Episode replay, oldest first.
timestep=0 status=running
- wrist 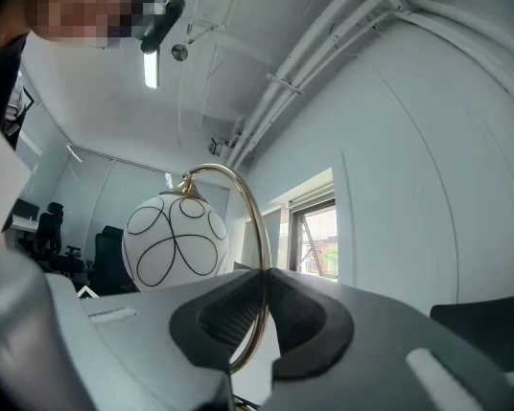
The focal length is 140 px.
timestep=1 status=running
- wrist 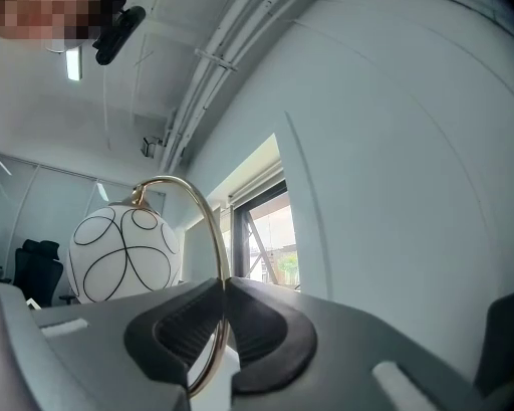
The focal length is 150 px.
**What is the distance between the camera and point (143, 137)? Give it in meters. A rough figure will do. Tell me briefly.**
The depth is 2.1 m.

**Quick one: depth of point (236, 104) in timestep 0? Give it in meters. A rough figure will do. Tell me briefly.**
Maybe 2.3 m.

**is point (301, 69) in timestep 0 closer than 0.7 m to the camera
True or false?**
False

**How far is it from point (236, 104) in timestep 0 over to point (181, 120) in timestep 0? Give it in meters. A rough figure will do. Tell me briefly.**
approx 1.2 m

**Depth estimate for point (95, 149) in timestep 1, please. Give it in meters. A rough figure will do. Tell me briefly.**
That's 1.5 m.

